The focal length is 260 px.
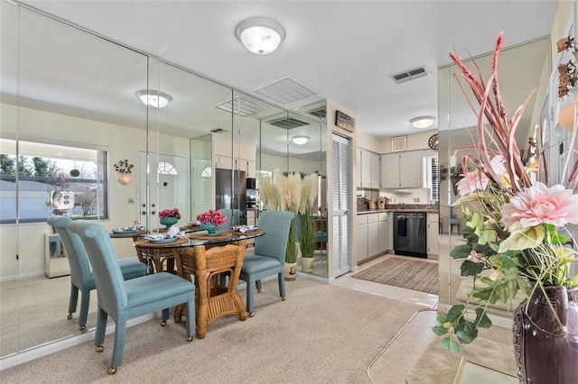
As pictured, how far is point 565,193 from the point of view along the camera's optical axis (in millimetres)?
528

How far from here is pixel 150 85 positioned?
266 centimetres

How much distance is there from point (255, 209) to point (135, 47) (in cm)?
234

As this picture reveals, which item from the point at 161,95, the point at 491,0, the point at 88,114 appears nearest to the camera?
the point at 491,0

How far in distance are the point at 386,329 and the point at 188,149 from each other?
2701mm

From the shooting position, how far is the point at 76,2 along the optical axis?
192 centimetres

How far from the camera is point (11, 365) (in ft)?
6.16

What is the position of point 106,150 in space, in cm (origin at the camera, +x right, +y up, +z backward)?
(-166, 38, -240)

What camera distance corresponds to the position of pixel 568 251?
0.61 metres

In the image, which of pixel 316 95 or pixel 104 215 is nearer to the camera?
pixel 104 215

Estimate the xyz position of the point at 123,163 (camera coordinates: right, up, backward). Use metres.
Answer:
(-1.57, 0.27, -2.50)

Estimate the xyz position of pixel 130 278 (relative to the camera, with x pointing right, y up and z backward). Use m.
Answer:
(-1.45, -0.80, -2.42)

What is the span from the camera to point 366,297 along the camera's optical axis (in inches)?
125

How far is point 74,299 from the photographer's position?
2.26 metres

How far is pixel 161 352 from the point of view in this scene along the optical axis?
2.04 m

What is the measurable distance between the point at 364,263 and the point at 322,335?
9.20ft

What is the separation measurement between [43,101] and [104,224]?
3.57ft

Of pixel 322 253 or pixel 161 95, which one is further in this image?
pixel 322 253

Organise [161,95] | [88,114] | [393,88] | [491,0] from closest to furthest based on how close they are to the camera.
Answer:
[491,0] → [88,114] → [161,95] → [393,88]

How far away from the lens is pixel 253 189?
387cm

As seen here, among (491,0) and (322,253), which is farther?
(322,253)

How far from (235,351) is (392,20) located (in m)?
2.88

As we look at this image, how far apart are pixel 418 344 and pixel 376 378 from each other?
313 millimetres
